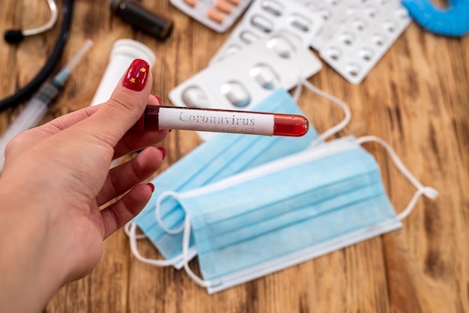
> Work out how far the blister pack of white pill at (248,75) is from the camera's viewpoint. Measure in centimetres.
Roughly 56.4 cm from the viewpoint.
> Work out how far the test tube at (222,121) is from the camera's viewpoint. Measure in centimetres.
Roughly 40.4 cm from the viewpoint.
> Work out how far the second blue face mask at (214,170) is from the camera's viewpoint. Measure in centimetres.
Roughly 52.4 cm from the viewpoint.
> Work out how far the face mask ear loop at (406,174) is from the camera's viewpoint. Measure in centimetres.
Roughly 55.1 cm from the viewpoint.
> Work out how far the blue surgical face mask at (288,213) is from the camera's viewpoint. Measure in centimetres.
Roughly 51.5 cm from the viewpoint.
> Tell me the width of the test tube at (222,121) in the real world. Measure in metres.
Roughly 0.013 m.
